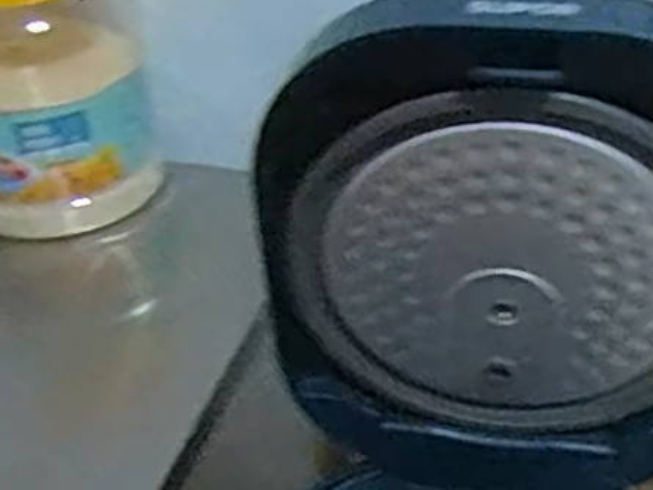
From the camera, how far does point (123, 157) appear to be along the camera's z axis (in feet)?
2.261

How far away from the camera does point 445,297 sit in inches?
21.15

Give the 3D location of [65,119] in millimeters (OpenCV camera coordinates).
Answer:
(-163, -78, 634)

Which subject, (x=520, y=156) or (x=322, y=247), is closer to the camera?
(x=520, y=156)

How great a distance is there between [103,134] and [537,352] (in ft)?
1.023

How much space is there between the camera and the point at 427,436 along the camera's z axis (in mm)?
603

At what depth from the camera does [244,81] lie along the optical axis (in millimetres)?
732

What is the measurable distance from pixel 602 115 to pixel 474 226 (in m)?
0.088

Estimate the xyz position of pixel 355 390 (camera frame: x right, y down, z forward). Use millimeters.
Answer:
(17, 86, 596)

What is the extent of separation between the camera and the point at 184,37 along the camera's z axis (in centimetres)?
69.3

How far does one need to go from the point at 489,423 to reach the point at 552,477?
5.2 centimetres

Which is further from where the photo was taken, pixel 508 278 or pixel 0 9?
pixel 0 9

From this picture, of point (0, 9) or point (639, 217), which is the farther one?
point (0, 9)

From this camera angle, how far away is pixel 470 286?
52.9cm

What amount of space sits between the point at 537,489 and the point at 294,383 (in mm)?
157

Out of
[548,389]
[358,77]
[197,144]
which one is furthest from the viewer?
[197,144]

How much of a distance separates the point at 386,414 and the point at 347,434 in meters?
0.032

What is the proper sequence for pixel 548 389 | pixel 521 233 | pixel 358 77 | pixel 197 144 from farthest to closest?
pixel 197 144
pixel 548 389
pixel 521 233
pixel 358 77

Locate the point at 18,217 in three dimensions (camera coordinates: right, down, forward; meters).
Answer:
(-0.204, -0.018, 0.674)

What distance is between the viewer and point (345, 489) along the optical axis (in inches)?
24.35

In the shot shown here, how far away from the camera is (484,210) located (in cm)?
49.7

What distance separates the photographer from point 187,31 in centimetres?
69.0

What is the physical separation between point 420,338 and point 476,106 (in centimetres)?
15.5
